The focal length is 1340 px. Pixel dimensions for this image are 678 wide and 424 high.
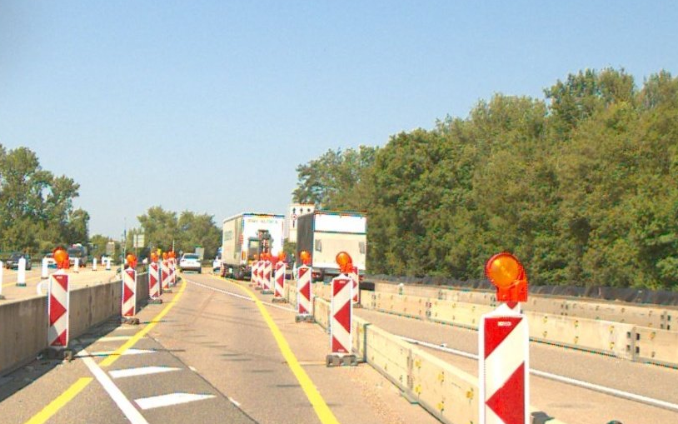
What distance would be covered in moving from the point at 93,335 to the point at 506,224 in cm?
4983

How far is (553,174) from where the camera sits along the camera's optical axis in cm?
6817

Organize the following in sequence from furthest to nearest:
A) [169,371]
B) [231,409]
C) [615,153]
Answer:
1. [615,153]
2. [169,371]
3. [231,409]

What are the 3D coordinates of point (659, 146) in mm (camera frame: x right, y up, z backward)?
(13562, 2644, -59451)

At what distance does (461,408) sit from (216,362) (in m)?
8.48

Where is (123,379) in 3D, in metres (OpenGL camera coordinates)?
(-2.69, -2.01, -16.65)

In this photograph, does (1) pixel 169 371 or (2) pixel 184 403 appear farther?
(1) pixel 169 371

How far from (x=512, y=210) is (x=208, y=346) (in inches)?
1939

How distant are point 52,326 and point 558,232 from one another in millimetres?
51558

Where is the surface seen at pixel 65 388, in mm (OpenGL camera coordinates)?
(-3180, -1960, -15408)

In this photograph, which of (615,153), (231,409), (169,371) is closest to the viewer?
(231,409)

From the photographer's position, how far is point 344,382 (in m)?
16.8

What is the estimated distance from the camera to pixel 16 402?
44.8 feet

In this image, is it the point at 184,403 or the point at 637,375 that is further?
the point at 637,375

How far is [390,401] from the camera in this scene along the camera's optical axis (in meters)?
14.6

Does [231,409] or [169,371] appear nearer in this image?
[231,409]

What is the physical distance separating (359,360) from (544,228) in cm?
5036

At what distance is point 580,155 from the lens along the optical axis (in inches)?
2578

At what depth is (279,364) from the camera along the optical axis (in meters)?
19.5

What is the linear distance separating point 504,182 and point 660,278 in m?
18.1

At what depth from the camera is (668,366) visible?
20568mm

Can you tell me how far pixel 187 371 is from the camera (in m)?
18.2

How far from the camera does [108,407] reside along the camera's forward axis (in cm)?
1345
